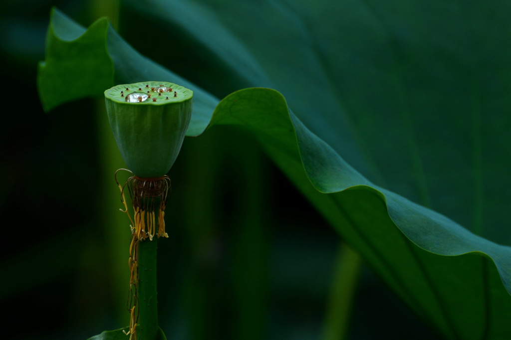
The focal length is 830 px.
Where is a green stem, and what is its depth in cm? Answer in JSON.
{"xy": [147, 291], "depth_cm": 61.8}
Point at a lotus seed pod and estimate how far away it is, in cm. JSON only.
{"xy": [148, 124], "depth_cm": 58.4}
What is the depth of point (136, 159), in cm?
59.9
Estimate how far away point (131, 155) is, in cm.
59.8
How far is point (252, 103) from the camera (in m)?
0.766
